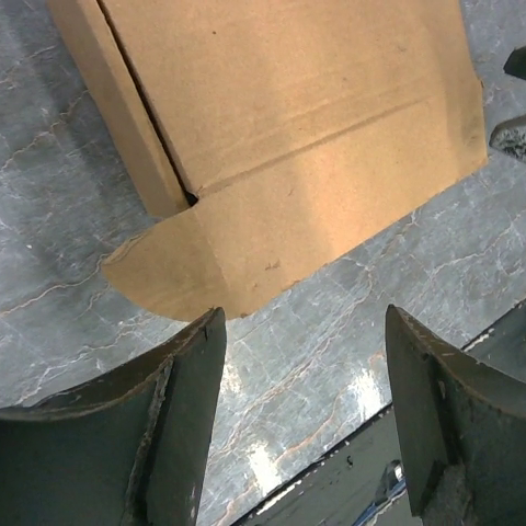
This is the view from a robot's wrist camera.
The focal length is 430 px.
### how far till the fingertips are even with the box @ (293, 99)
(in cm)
7.9 cm.

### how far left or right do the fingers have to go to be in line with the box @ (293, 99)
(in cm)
Left: 0.4 cm.

